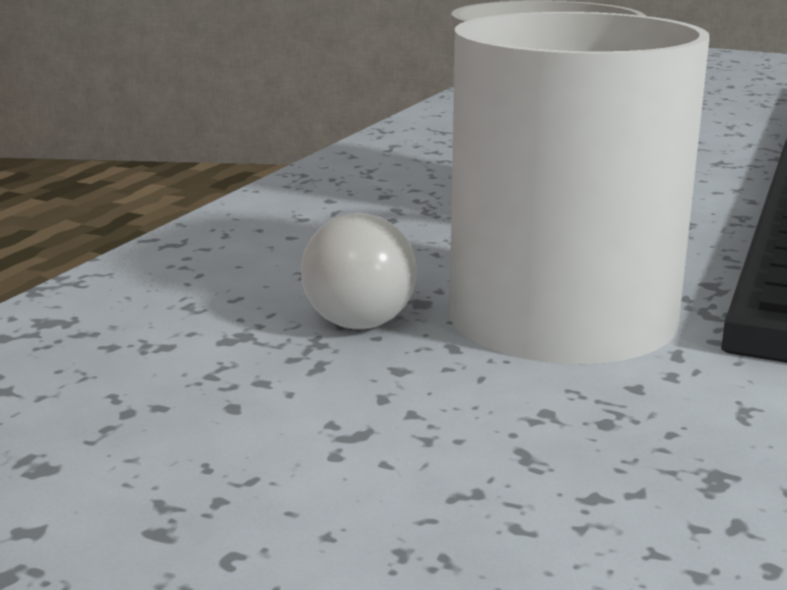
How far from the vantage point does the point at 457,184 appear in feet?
1.208

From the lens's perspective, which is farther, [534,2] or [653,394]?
[534,2]

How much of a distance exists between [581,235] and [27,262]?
99.51 inches

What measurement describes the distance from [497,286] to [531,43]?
9.5cm

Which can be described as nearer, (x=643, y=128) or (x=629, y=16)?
(x=643, y=128)

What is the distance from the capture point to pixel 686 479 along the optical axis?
296mm

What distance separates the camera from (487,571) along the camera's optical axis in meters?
0.259

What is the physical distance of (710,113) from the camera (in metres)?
0.680

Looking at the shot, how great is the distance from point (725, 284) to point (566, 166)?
120 mm

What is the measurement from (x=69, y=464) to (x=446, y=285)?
6.65 inches

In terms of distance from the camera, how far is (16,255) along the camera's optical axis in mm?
2730

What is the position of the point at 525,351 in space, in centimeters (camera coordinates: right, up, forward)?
(4.3, -1.9, 36.3)

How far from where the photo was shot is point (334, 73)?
3345 millimetres

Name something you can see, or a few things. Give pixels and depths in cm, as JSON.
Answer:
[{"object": "ball", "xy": [358, 270], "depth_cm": 36.2}]

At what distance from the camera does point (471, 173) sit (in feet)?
1.171

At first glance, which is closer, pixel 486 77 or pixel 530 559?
pixel 530 559

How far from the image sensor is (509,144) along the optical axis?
13.41 inches

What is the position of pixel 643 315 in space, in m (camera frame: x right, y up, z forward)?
(0.081, -0.007, 0.360)
